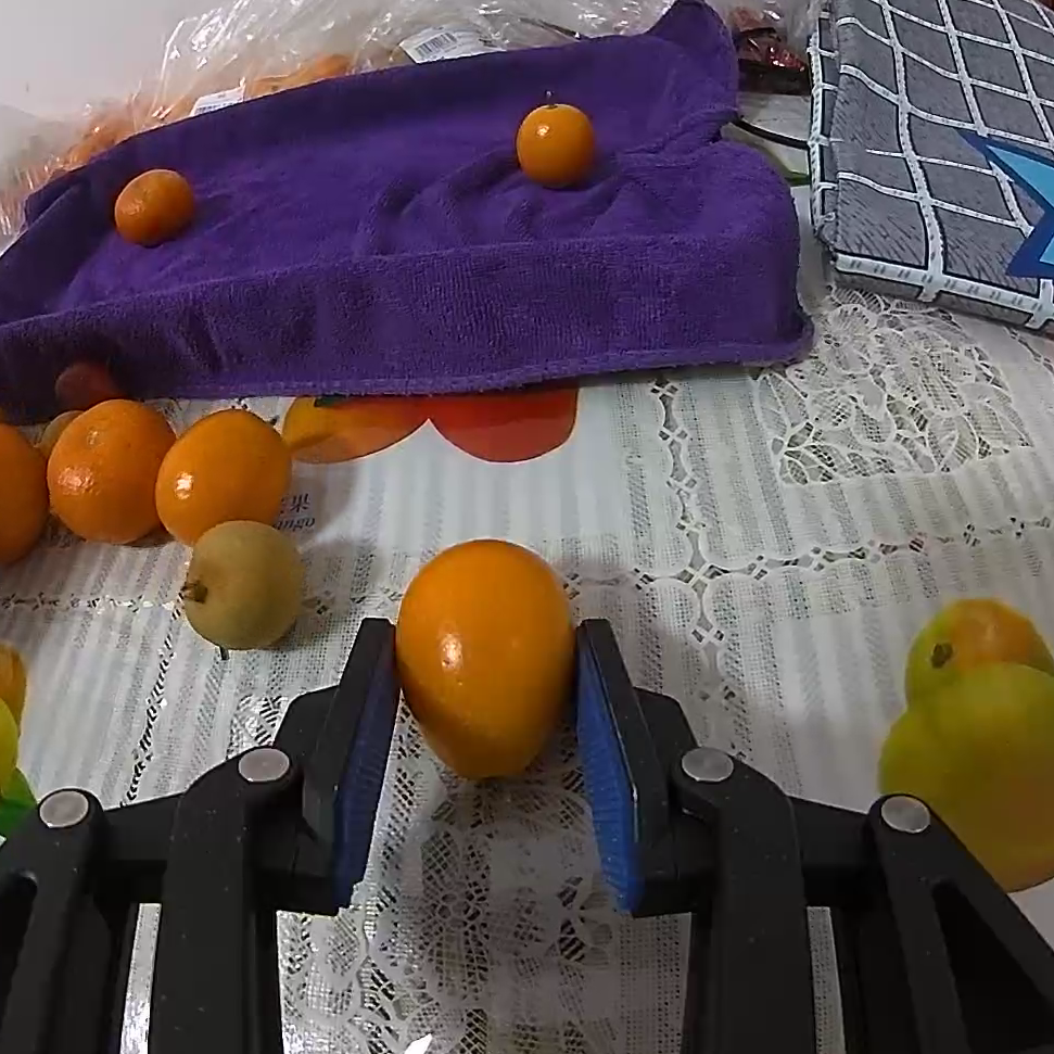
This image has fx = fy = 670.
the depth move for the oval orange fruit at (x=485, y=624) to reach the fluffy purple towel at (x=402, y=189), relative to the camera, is farther
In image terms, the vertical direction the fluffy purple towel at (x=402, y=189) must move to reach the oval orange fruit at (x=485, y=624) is down.
